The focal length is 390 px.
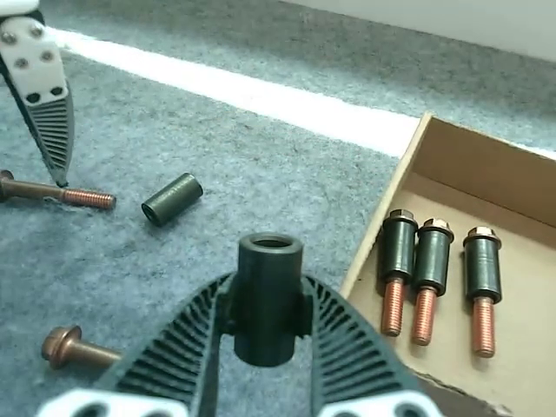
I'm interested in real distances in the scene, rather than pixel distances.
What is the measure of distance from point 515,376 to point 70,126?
0.259m

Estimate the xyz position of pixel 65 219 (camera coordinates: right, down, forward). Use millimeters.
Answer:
(-132, 6, 234)

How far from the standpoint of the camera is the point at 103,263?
218 mm

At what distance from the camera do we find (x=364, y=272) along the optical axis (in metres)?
0.228

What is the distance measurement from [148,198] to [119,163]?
1.49 inches

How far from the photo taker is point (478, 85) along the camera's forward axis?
0.357m

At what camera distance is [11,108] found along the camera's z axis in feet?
0.945

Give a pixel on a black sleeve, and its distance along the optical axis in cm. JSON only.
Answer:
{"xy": [270, 300], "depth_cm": 11.3}

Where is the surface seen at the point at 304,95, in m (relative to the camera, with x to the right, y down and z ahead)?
(0.014, -0.095, 0.327)

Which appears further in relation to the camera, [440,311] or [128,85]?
[128,85]

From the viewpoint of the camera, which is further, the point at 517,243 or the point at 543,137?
the point at 543,137

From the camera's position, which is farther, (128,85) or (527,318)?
(128,85)

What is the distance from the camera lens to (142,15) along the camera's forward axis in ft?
1.255

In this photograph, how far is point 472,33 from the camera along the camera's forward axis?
1.301 feet

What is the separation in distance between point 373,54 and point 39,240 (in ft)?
1.034

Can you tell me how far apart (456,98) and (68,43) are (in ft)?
1.121

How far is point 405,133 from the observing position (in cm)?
30.7

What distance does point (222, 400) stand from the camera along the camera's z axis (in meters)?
0.182
